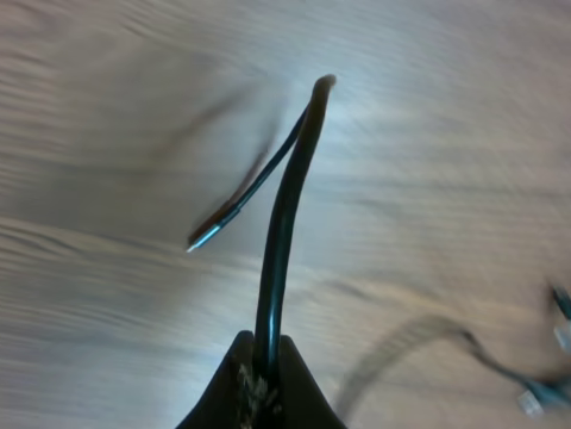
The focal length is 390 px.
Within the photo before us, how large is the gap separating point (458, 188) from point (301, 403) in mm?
250

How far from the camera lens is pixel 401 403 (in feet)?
1.004

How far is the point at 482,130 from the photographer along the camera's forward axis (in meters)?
0.270

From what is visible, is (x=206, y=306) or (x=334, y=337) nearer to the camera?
(x=206, y=306)

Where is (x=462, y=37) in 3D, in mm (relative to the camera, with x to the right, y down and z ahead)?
(115, -115, 255)

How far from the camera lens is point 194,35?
0.751 ft

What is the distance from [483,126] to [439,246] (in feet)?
0.286

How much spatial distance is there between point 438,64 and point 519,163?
93 mm

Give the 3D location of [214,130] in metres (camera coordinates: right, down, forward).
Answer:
(-0.045, -0.053, 0.241)

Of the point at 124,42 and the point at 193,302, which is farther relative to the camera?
the point at 193,302

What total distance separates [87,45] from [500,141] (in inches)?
10.82

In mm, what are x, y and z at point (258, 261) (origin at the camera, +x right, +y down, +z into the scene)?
(-19, 32, 263)

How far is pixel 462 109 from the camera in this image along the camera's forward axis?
26.4cm

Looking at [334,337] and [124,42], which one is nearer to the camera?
[124,42]

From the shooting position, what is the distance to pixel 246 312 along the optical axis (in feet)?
0.883

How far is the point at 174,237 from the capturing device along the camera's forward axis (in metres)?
0.251

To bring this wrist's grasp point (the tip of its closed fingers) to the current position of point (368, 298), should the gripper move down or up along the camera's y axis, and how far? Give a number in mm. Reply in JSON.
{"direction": "down", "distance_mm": 27}

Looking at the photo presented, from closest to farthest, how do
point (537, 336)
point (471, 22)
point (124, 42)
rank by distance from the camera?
point (124, 42)
point (471, 22)
point (537, 336)

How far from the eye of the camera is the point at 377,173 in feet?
0.866

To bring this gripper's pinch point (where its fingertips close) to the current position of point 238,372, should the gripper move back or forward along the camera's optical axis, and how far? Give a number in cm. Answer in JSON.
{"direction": "back", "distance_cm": 2.4}

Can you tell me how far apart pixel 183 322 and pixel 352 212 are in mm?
138

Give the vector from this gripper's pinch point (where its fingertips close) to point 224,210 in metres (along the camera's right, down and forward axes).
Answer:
(-0.035, -0.037, 0.157)

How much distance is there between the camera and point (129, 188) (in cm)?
24.0

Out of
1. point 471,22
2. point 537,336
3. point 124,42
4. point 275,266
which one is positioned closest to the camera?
point 275,266

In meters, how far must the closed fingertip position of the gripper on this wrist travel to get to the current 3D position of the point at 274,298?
0.013

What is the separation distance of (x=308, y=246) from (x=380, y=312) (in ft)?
0.249

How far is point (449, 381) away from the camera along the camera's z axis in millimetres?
309
